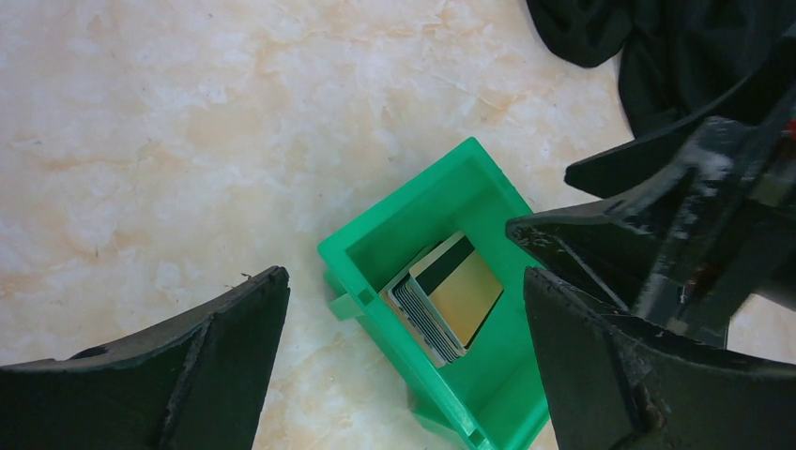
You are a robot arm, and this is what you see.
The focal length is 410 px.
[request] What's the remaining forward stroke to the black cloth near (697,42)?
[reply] That'd be 31.7 cm.
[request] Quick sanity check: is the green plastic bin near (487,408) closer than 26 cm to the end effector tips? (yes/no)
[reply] Yes.
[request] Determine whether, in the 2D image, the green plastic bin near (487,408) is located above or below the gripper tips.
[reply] The green plastic bin near (487,408) appears below the gripper tips in the 2D image.
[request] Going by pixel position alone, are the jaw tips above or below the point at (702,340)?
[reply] The jaw tips appear above the point at (702,340) in the 2D image.
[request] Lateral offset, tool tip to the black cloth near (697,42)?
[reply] It's 29.3 cm to the right.
